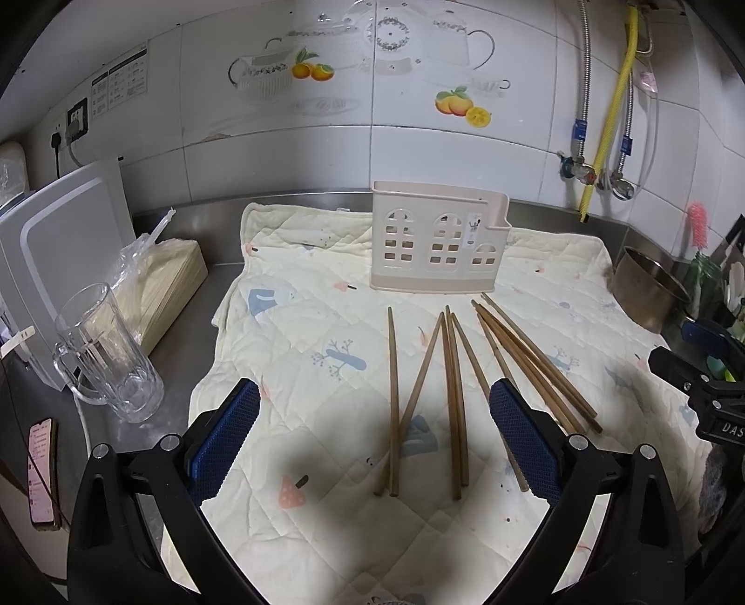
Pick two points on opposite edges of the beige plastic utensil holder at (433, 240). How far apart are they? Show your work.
Physical size ≈ 15.8 cm
Edge pixels: (437, 293), (442, 184)
Apparent size = √((442 − 437)² + (293 − 184)²) = 109 px
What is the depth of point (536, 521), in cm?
15.4
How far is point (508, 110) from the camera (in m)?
0.38
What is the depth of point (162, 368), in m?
0.28
